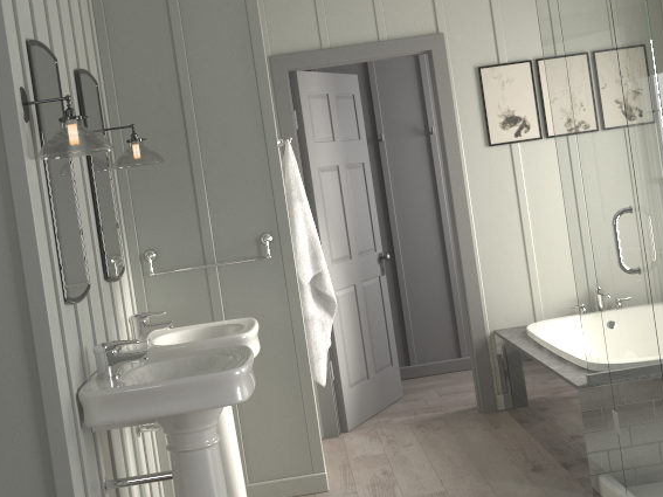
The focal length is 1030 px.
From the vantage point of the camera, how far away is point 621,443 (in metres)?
3.99

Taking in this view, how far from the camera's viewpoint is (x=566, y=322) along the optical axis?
580 cm

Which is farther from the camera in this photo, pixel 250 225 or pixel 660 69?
pixel 250 225

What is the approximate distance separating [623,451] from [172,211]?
7.40ft

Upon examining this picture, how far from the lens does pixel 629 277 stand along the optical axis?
3.58 metres

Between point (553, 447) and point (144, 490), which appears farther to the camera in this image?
point (553, 447)

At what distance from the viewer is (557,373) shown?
4622 mm

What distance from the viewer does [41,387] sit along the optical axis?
10.1ft

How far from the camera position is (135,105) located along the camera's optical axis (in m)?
4.80

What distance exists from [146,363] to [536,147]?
3.04 metres

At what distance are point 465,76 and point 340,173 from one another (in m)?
0.96

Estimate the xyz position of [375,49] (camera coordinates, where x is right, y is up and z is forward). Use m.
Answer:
(0.25, 1.13, 5.83)

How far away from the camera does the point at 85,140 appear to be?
308cm

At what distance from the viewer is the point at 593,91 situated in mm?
3650

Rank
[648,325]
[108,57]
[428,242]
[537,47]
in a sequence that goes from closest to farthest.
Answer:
[648,325], [108,57], [537,47], [428,242]

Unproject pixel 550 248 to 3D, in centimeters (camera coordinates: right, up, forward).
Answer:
(126, 0, 597)

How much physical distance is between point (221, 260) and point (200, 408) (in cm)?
165

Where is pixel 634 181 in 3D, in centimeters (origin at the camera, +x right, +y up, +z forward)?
(99, 22, 338)

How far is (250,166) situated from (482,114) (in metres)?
1.69

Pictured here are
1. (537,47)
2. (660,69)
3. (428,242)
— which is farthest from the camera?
(428,242)

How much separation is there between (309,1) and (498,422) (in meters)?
2.58

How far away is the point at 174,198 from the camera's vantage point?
4834mm

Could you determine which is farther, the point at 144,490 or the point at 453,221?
the point at 453,221
